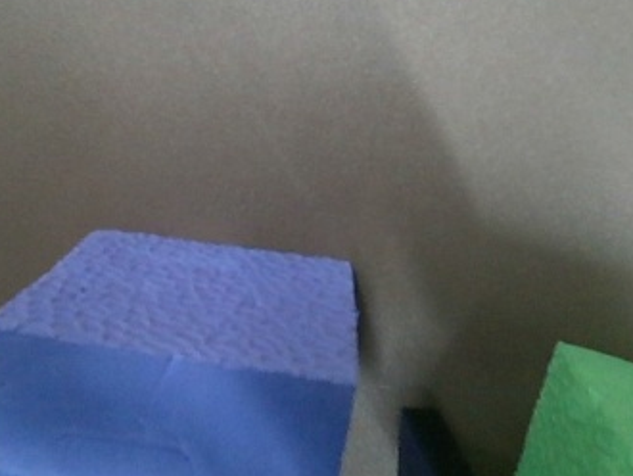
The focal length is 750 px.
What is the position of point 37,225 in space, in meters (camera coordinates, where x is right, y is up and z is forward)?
(-0.066, 0.003, 0.170)

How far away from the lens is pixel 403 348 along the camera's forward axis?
0.580ft

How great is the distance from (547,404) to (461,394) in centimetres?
1.8

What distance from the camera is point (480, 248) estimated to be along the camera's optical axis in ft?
0.555

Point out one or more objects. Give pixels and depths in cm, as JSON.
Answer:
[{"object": "purple block", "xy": [169, 432], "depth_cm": 11.8}]

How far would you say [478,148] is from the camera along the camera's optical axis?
16.3 centimetres

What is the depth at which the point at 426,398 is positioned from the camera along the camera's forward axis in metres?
0.180

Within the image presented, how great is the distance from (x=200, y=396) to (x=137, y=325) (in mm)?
17

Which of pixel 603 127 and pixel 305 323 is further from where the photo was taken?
pixel 603 127

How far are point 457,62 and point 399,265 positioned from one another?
1.82 inches

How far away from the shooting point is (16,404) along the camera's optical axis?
118 millimetres

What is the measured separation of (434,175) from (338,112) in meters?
0.025

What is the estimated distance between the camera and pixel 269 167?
16.5 cm

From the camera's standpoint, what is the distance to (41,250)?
17.2cm

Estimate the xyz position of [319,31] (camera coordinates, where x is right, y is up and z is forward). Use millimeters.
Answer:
(1, 44, 156)

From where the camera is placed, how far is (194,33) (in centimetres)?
15.6

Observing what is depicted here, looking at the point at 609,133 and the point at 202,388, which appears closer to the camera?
the point at 202,388

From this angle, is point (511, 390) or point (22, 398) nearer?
point (22, 398)
